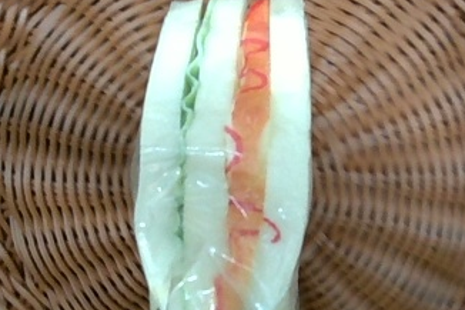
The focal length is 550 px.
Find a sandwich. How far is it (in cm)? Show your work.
Location: (224, 185)
Endpoints: (136, 235), (304, 235)
Apparent size = 304 − 136 = 168 px
True size ≈ 4.5 cm
Depth = focal length × true size ÷ apparent size = 550 × 4.5 ÷ 168 = 14.7 cm
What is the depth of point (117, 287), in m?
0.245
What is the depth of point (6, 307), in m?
0.241
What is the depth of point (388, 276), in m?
0.236
